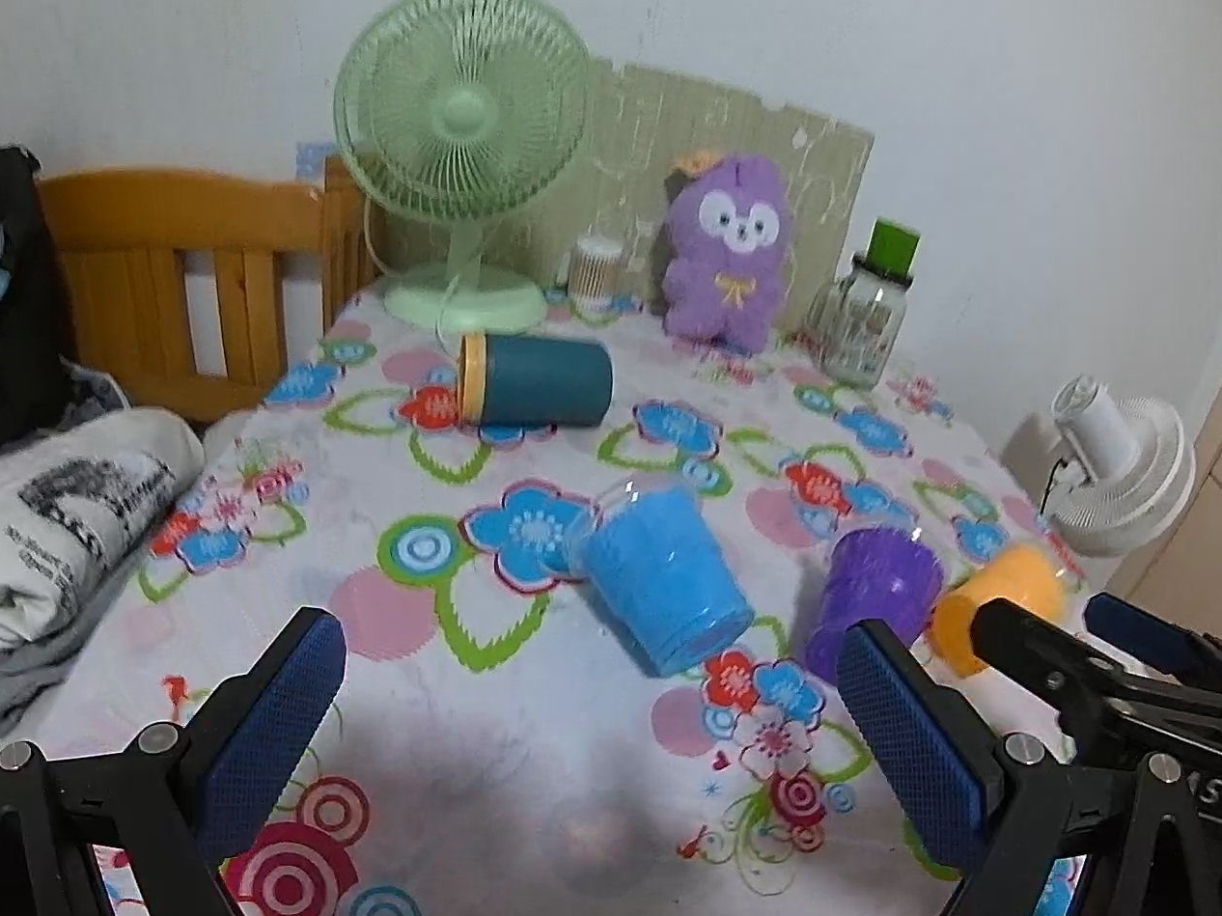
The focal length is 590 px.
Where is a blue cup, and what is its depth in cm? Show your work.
Pixel: (648, 551)
Endpoints: (611, 611), (712, 533)
Size in the image = sqrt((712 - 611)^2 + (611 - 533)^2) = 128 px
Physical size ≈ 6.0 cm
Distance = focal length * physical size / size in the image = 590 * 6.0 / 128 = 27.7 cm
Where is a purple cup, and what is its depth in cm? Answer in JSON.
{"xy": [889, 577], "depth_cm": 26.9}
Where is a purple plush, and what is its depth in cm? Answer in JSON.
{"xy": [728, 224], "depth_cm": 58.6}
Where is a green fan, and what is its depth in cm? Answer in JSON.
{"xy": [460, 97], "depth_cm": 39.1}
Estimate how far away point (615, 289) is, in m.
0.671
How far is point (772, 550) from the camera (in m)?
0.364
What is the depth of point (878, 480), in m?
0.458
